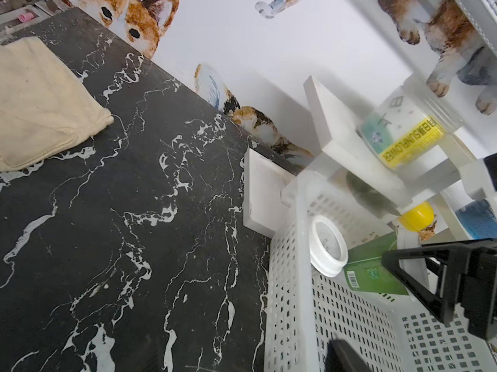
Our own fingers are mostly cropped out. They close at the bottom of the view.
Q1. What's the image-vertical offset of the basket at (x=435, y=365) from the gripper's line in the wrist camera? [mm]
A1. Down: 294 millimeters

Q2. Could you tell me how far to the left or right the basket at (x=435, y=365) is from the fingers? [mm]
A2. Right: 276 millimeters

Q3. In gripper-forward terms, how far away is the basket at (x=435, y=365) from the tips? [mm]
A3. Around 190 millimeters

